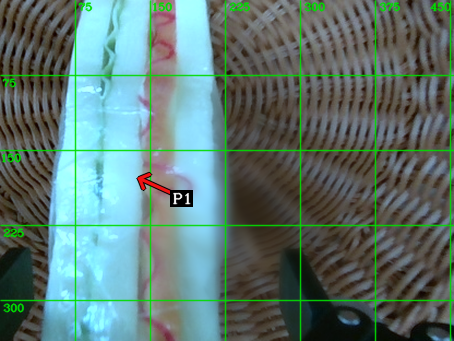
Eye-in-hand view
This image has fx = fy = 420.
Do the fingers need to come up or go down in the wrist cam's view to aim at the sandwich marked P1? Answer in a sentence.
Go up to aim at the sandwich marked P1.
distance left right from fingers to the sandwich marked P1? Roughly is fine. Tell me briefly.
Something like 3mm left.
